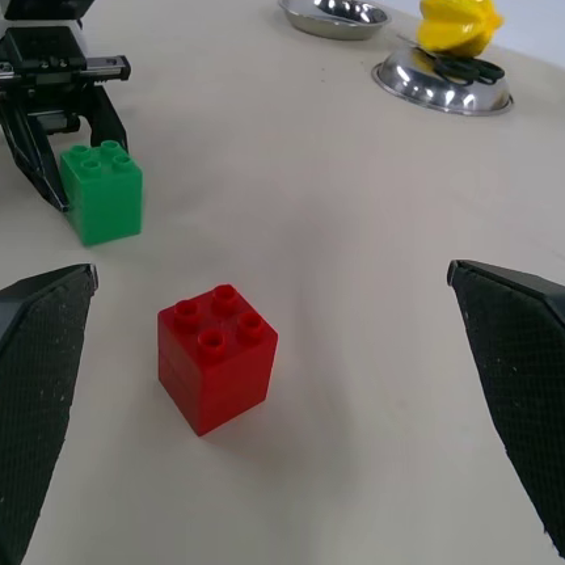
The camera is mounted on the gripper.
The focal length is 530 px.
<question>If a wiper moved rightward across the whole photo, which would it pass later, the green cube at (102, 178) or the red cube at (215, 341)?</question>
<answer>The red cube</answer>
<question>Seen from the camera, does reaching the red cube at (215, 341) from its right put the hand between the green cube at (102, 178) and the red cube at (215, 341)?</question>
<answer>No</answer>
